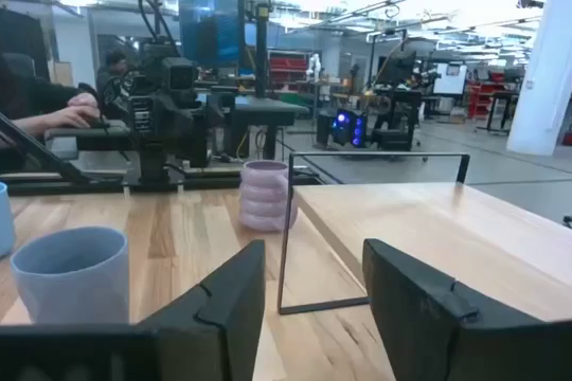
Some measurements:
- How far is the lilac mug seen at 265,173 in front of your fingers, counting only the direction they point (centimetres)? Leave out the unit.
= 42
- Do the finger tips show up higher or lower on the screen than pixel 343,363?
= higher
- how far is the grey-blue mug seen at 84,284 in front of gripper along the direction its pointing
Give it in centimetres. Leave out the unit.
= 13
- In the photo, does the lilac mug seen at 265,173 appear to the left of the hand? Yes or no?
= yes
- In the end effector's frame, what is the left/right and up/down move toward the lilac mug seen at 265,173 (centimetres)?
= left: 4, down: 10
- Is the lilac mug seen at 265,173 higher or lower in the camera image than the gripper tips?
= higher
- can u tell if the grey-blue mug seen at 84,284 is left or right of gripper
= left
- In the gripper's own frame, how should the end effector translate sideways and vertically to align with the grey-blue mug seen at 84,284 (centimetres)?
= left: 17, down: 11
